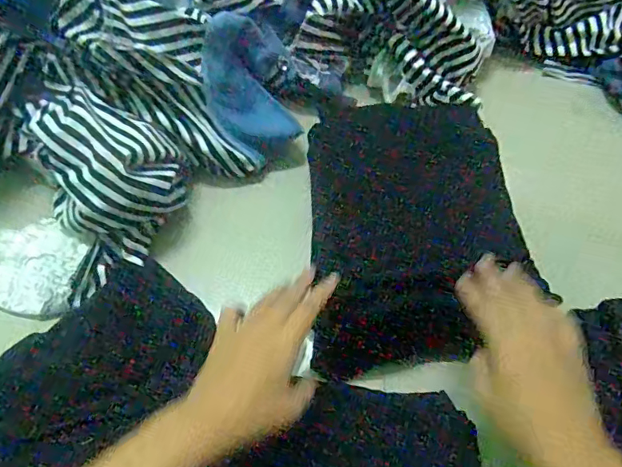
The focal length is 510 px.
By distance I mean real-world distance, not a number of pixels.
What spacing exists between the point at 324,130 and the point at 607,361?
13.12 inches

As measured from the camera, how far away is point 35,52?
494mm

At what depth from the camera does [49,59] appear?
49.8 centimetres

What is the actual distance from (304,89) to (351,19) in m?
0.094

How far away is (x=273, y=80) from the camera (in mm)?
560

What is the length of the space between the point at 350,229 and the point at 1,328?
1.412ft

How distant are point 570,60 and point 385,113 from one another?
0.266 metres

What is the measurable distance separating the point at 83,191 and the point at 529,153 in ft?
1.804

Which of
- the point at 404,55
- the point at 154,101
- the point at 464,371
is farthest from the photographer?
the point at 404,55

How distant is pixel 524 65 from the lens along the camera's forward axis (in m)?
0.646

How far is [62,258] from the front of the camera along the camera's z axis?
1.589 ft

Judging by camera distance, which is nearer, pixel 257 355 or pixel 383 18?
pixel 257 355

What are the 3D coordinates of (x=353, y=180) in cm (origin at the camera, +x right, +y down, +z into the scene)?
(4.4, -5.4, 52.1)

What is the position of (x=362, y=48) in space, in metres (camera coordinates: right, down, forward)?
(0.061, -0.218, 0.601)

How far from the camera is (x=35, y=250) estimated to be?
0.501m

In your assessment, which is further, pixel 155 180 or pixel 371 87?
pixel 371 87

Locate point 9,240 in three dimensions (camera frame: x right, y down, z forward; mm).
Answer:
(-297, 7, 502)

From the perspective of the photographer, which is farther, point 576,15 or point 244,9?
point 576,15

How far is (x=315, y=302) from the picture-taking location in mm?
375

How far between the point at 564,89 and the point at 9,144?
64.6cm

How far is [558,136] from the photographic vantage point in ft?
2.190

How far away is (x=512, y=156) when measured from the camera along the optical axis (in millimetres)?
688

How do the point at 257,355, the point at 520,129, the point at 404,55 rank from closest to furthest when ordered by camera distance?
the point at 257,355, the point at 404,55, the point at 520,129
